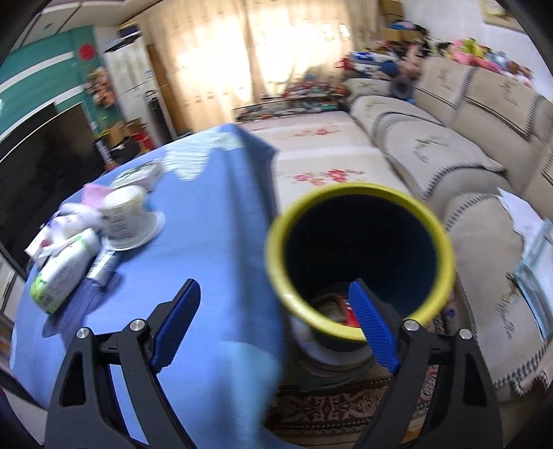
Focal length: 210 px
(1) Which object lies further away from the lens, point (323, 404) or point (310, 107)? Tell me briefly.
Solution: Point (310, 107), I'd say.
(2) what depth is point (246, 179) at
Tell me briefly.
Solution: Estimated at 0.35 m.
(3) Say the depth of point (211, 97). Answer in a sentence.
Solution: It's about 2.35 m away.
